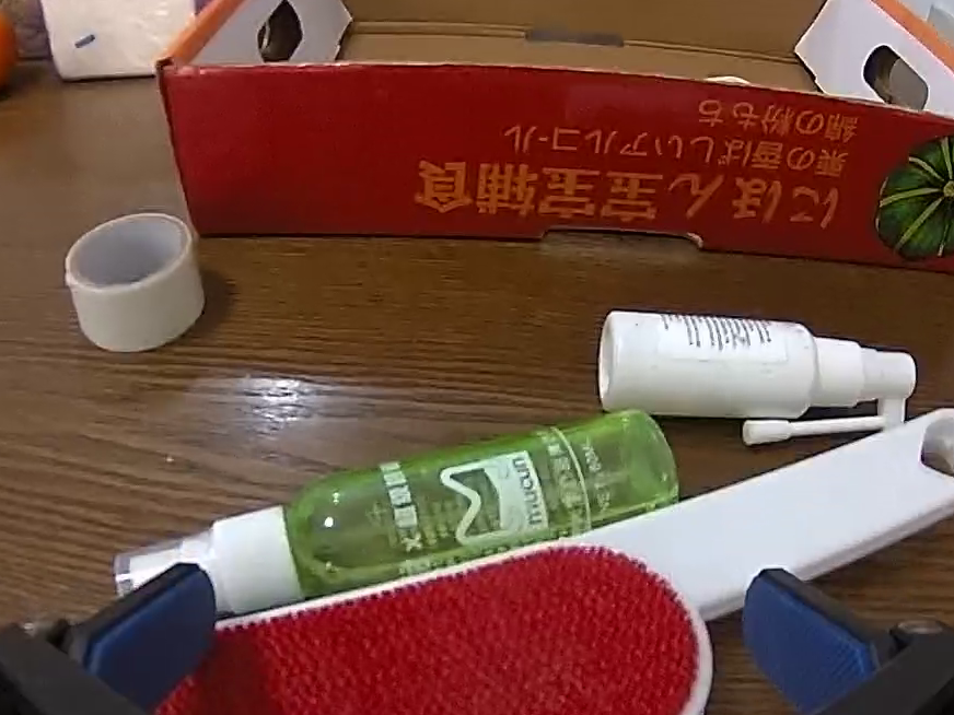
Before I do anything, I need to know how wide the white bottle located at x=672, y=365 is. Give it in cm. approximately 3.4 cm
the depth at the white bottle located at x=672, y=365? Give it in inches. approximately 8.4 in
